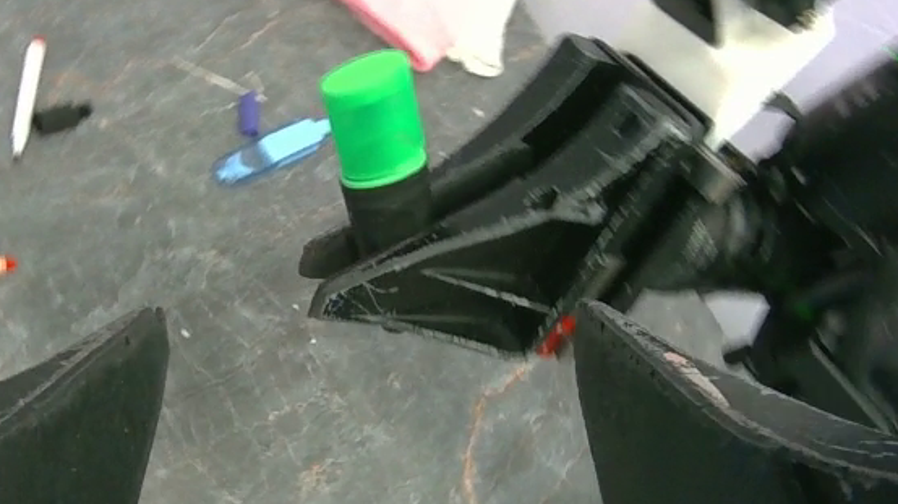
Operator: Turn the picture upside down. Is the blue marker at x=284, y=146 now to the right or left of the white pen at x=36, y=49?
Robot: left
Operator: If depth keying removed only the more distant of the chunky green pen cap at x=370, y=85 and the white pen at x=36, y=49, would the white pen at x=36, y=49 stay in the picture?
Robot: no
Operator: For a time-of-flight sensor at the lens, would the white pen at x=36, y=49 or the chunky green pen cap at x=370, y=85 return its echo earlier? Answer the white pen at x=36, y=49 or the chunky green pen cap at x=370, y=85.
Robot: the chunky green pen cap
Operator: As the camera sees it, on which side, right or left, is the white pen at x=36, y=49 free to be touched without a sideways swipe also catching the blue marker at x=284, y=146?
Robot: left
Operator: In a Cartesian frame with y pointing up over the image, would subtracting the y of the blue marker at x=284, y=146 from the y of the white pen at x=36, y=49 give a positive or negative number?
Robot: positive
